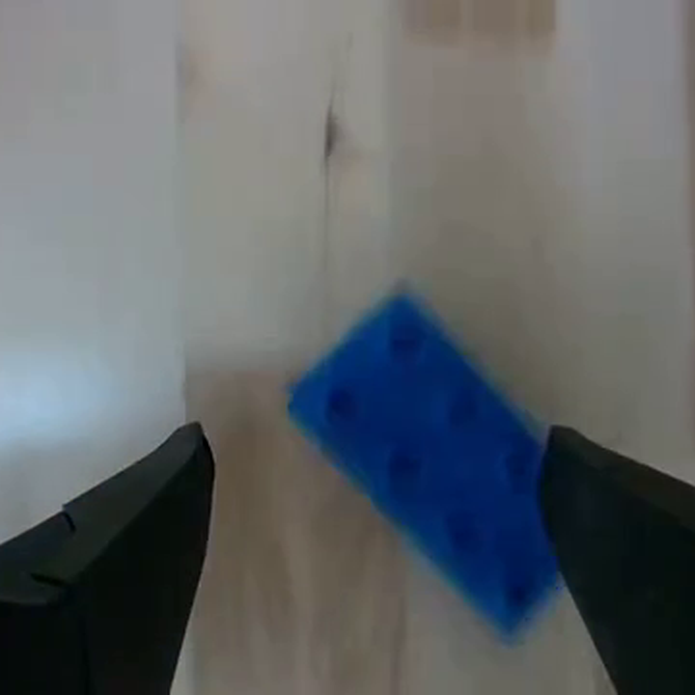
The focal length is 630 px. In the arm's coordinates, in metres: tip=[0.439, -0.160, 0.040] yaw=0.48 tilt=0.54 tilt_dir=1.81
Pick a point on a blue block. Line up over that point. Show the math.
Blue block: pixel (414, 425)
Spot straight below the gripper: (366, 461)
Gap right in the picture: about 0.009 m
Gap up in the picture: about 0.006 m
Picture right, in the arm's axes = (cos(yaw), sin(yaw)) = (cos(0.48), sin(0.48)) = (0.887, 0.462)
Picture up, in the arm's axes = (-sin(yaw), cos(yaw)) = (-0.462, 0.887)
Move = gap right * picture right + gap up * picture up = 0.009 * (0.887, 0.462) + 0.006 * (-0.462, 0.887) = (0.005, 0.009) m
Goal = tip + move = (0.439, -0.160) + (0.005, 0.009) = (0.444, -0.151) m
Distance to move = sqrt(0.005^2 + 0.009^2) = 0.010 m
Lined up before the move (within 0.02 m)? 0.010 < 0.02, so yes
